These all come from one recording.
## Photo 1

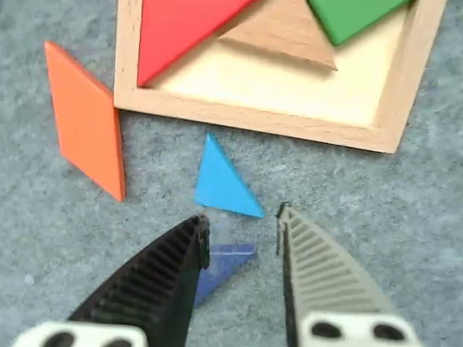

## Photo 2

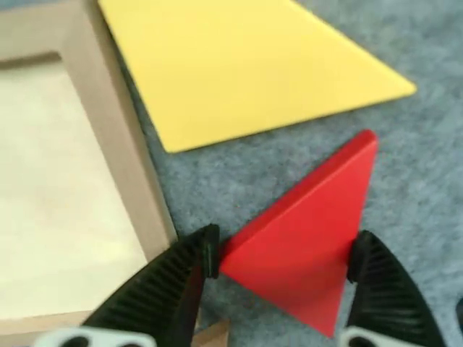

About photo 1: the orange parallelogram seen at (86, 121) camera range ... 15.1 centimeters
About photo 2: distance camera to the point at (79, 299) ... 13.6 centimeters
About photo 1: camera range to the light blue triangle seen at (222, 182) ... 16.3 centimeters
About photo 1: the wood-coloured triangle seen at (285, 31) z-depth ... 13.7 centimeters
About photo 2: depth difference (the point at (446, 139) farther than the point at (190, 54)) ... 2.5 centimeters
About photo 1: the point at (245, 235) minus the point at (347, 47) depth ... 3.6 centimeters
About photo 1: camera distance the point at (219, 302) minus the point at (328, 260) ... 9.9 centimeters
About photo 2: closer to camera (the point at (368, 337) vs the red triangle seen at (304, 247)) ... the point at (368, 337)
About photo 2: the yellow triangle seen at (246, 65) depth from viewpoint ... 8.0 centimeters
